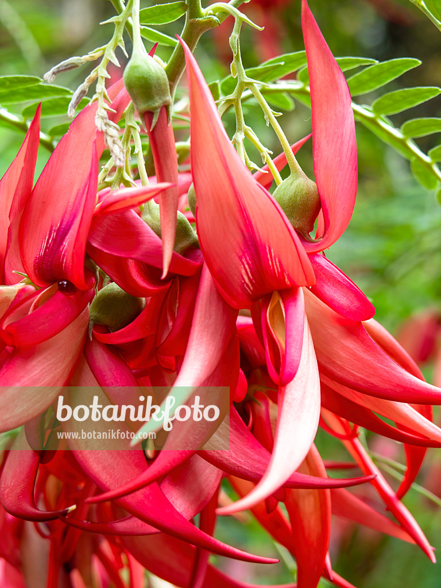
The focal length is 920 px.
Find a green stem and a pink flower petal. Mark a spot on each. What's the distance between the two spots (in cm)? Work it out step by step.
Green stem: pixel (277, 129), depth ≈ 22.6 cm
Pink flower petal: pixel (236, 212), depth ≈ 19.0 cm
Difference across the image ≈ 2.6 cm
Depth difference = 22.6 - 19.0 = 3.6 cm
Total distance = √(difference across the image² + depth difference²) = √(2.6² + 3.6²) = 4.4 cm
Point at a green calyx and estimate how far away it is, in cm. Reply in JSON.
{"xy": [147, 84], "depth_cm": 19.6}
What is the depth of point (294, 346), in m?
0.193
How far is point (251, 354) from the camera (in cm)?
24.1
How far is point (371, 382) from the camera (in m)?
0.204
